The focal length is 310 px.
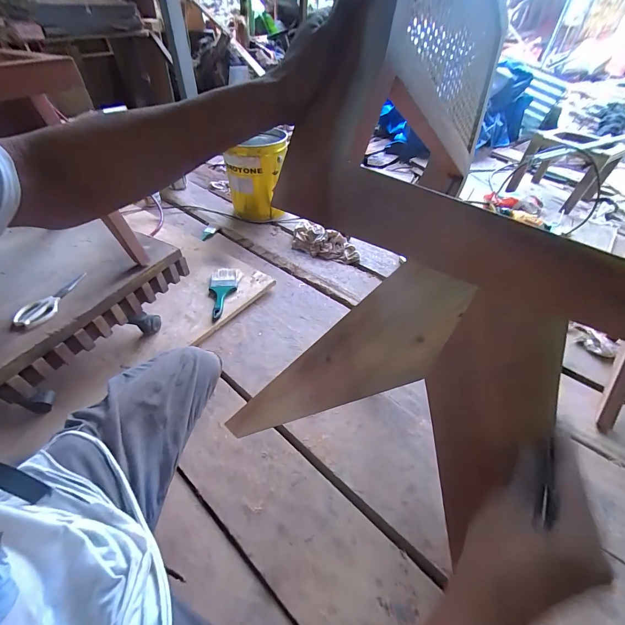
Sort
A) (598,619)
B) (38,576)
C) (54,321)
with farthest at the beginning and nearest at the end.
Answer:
(54,321)
(598,619)
(38,576)

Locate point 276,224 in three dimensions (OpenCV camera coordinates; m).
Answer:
(-0.178, -0.437, 1.526)

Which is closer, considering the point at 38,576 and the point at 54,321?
the point at 38,576

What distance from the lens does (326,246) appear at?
133.3 centimetres

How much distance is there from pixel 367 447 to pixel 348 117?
0.68 meters

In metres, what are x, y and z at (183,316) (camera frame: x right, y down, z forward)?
(-0.430, 0.014, 1.029)

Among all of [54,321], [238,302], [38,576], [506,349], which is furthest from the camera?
[238,302]

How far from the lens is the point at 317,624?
53.3 centimetres

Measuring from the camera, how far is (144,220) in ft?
5.09

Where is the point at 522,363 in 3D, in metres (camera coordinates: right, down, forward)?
(0.188, 0.046, 0.277)

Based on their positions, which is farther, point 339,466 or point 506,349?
point 339,466

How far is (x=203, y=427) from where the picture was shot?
0.79m

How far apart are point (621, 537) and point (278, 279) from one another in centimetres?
111.8

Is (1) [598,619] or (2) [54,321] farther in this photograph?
(2) [54,321]

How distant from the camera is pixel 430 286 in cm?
30.9

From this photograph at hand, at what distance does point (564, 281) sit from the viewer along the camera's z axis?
24.6 cm

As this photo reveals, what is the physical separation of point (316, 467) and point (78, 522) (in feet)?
1.49

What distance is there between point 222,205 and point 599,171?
227.5cm

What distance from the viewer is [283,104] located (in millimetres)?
340

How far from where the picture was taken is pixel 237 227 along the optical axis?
1508 mm

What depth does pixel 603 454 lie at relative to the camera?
29.66 inches

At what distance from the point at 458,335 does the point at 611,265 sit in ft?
0.40

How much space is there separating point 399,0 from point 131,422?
65.9 centimetres
